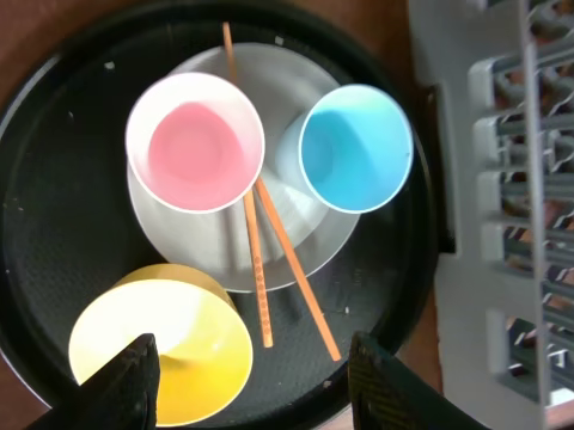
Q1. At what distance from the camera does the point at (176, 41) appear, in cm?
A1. The point at (176, 41) sits about 28.4 cm away.

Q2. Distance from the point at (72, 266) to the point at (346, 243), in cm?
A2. It comes to 22.3 cm.

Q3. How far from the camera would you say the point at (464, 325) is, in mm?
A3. Maybe 352 mm.

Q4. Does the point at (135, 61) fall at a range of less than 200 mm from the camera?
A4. no

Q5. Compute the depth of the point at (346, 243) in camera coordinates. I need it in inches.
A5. The camera is 13.5 in from the point at (346, 243).

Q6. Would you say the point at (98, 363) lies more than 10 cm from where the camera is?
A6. yes

